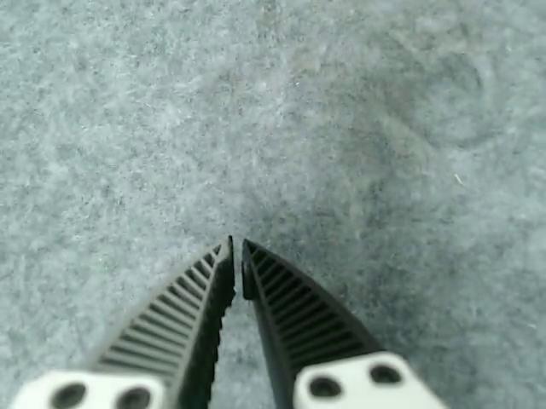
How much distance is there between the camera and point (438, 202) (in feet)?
0.493

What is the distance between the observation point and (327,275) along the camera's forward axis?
0.151m

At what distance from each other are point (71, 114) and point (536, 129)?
0.199m

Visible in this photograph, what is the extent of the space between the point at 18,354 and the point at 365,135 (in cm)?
17.2

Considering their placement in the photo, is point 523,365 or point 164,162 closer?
point 523,365

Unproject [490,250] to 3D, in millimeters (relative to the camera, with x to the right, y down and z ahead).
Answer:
(81, 17, 144)

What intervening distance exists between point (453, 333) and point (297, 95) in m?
0.112

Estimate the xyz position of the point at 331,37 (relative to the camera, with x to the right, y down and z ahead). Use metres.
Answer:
(0.026, -0.075, 0.171)

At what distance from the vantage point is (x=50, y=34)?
0.629ft

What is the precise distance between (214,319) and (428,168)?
0.103 metres

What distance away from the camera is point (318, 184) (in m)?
0.159

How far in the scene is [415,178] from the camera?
0.504 feet

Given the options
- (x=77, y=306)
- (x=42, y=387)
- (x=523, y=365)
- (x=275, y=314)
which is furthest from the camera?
(x=77, y=306)

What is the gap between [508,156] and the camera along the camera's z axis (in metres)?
0.150

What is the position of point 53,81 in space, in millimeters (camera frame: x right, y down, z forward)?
(-105, -60, 186)

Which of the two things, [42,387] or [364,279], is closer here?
[42,387]

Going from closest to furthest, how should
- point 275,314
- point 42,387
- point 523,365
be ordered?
point 42,387 → point 275,314 → point 523,365

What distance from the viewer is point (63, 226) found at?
0.170 meters

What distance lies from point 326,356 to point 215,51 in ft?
0.478

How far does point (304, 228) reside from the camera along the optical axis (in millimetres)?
156

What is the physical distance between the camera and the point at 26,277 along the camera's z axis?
168mm

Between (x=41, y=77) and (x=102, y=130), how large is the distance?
4.5 centimetres
